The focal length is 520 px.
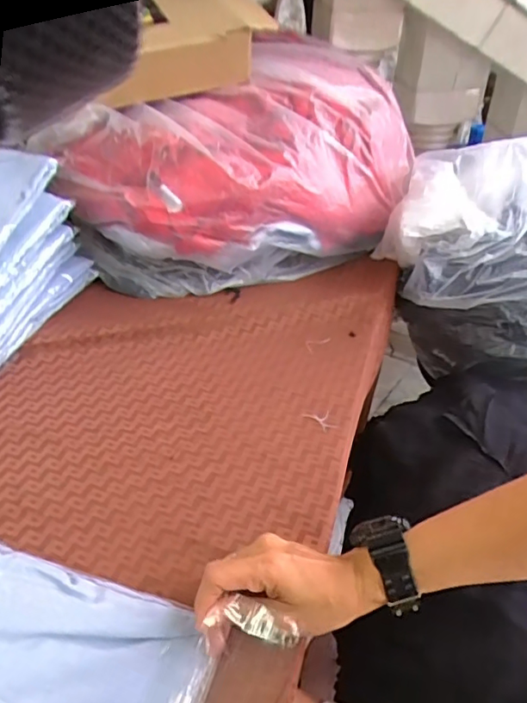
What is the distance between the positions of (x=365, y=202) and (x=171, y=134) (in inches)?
11.59

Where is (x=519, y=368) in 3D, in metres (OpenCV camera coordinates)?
(0.354, 0.023, 0.721)

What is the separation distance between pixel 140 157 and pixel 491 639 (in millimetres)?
615

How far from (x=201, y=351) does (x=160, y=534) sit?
268 millimetres

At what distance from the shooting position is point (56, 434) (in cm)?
57.7

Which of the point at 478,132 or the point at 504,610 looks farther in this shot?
the point at 478,132

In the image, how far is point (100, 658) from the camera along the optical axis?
378mm

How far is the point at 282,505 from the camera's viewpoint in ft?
1.68

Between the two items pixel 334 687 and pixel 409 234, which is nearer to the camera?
pixel 334 687

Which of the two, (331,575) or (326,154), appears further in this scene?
(326,154)

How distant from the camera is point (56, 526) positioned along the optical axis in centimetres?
48.8

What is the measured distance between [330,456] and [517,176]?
19.02 inches

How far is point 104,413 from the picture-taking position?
0.60 metres

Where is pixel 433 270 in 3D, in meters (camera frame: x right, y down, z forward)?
(0.233, -0.111, 0.717)

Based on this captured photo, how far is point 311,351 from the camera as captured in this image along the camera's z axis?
2.274 ft

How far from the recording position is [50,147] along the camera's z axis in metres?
0.68

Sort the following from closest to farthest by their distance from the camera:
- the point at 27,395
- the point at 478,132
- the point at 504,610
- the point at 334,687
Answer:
the point at 504,610, the point at 334,687, the point at 27,395, the point at 478,132

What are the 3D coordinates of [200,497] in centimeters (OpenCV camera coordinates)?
(-6.3, 14.4, 51.6)

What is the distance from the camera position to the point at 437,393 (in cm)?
71.5

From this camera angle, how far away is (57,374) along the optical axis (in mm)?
657

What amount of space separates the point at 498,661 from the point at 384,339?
1.371ft

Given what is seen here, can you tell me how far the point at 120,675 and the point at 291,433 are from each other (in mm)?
283

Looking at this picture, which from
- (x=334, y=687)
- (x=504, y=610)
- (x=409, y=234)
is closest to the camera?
(x=504, y=610)
